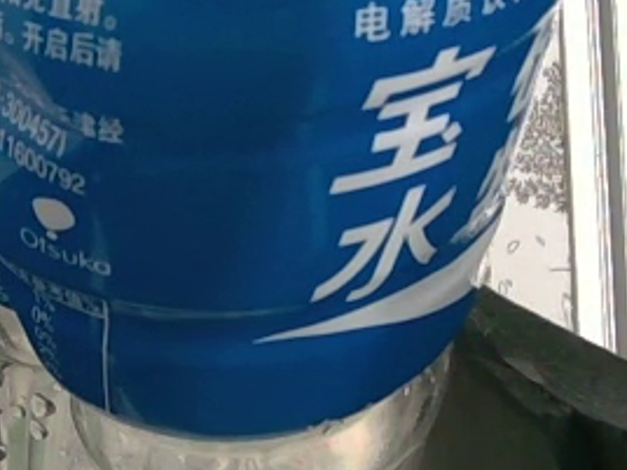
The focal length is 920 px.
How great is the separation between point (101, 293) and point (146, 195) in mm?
12

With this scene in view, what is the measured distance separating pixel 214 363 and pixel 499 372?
0.031 m

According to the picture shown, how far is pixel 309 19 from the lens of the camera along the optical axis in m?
0.055

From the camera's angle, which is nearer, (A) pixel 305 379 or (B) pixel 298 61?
(B) pixel 298 61

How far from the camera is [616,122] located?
0.346 metres

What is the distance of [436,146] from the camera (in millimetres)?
67

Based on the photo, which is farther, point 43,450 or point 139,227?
point 43,450

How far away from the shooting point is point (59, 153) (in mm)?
62

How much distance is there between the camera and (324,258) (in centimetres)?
6.8

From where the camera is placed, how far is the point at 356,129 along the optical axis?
62mm

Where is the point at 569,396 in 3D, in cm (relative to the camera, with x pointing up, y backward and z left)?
(-1.3, -8.2, -2.1)

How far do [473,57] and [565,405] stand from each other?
0.032 meters

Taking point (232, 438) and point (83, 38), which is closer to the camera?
point (83, 38)

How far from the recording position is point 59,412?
0.304ft

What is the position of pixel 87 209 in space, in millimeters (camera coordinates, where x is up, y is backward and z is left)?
(2, -65, 16)

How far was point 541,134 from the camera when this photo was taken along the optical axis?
13.58 inches

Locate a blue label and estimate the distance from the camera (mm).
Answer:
(197,99), 57 mm

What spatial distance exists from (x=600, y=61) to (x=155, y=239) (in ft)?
1.014
